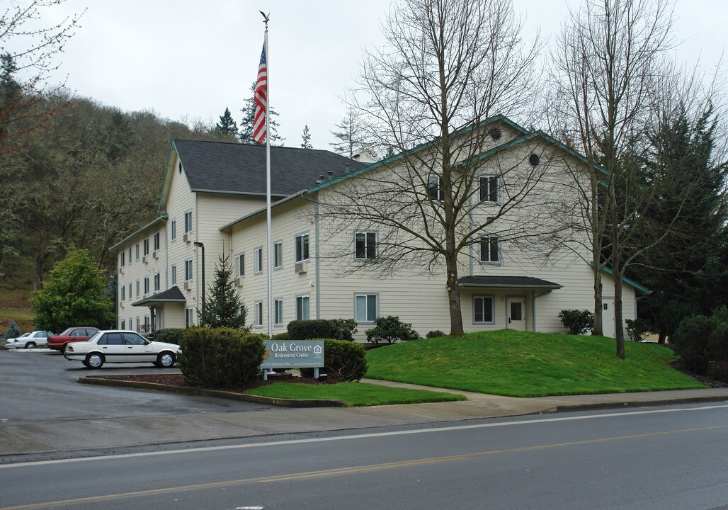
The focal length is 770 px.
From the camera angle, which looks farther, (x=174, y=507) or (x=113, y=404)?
(x=113, y=404)

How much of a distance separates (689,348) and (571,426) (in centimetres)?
1507

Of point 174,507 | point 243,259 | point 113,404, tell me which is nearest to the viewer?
point 174,507

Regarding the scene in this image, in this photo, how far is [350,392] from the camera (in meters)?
19.0

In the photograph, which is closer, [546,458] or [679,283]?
[546,458]

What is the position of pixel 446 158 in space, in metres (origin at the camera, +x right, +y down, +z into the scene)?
(3.11, -3.65, 29.00)

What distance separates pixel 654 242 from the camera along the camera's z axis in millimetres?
29000

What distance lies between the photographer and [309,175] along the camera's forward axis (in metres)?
47.6

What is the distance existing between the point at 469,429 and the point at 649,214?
103 ft

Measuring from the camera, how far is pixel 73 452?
1161 cm

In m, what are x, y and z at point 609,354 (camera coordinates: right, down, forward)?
(9.22, 3.74, 28.86)

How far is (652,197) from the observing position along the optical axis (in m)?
27.8

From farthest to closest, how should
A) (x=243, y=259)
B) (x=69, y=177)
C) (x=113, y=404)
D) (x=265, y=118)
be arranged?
(x=69, y=177) → (x=243, y=259) → (x=265, y=118) → (x=113, y=404)

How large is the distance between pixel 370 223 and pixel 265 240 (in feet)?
36.8

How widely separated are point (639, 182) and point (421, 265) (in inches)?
398

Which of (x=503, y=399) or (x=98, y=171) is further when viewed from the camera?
(x=98, y=171)

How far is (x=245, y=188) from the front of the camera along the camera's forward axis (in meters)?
45.1

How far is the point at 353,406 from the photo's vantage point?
17.4 m

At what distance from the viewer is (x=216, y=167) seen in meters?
47.2

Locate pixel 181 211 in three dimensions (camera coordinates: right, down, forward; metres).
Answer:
(-11.47, -2.74, 48.31)

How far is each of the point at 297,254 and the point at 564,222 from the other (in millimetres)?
12469

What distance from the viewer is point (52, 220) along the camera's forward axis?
248 feet

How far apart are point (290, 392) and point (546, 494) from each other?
1091 cm
